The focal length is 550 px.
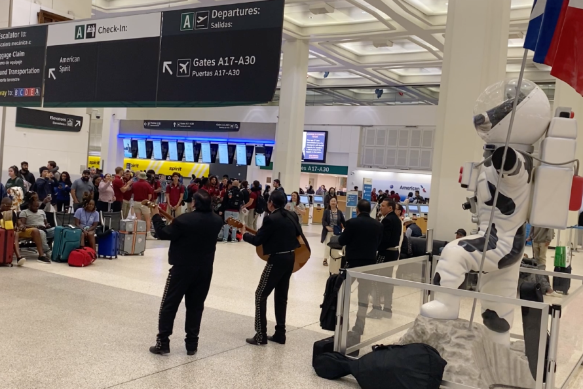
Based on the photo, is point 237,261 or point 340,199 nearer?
point 237,261

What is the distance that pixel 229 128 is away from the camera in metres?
30.2

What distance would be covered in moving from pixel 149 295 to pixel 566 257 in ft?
29.3

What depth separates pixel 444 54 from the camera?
990cm

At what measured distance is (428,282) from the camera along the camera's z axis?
6.09 m

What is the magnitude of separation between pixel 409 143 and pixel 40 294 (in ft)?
75.3

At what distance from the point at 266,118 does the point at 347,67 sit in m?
6.55

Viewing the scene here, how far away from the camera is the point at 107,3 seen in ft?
64.0

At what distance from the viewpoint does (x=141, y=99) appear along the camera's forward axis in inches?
286

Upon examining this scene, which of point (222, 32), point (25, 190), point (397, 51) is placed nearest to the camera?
point (222, 32)

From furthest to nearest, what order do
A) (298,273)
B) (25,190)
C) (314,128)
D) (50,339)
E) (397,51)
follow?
(314,128) > (397,51) > (25,190) > (298,273) > (50,339)

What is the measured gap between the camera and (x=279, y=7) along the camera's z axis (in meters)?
6.26

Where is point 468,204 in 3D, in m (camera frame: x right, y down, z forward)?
(1.71, 0.10, 5.34)

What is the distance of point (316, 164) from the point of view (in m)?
30.2

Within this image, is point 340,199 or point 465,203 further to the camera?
point 340,199

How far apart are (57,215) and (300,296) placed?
5226 mm

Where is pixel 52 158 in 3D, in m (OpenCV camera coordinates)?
(-6.71, -1.00, 15.51)

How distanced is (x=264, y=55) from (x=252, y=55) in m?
0.16

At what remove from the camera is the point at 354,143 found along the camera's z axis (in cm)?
2902

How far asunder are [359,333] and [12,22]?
12822 millimetres

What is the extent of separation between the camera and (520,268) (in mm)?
5613

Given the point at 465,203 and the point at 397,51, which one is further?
the point at 397,51

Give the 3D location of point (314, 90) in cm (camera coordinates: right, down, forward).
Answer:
(127, -585, 3108)
